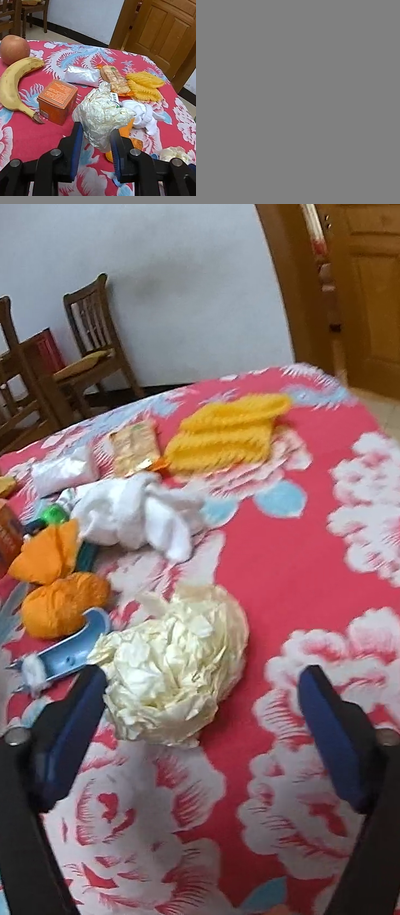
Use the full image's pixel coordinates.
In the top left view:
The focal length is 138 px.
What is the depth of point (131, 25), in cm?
162.0
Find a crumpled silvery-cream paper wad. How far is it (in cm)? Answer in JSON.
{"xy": [103, 115], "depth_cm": 10.7}
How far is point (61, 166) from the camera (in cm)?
6.7
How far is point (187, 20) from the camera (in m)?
1.15
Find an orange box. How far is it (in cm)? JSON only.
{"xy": [57, 102], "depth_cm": 18.3}
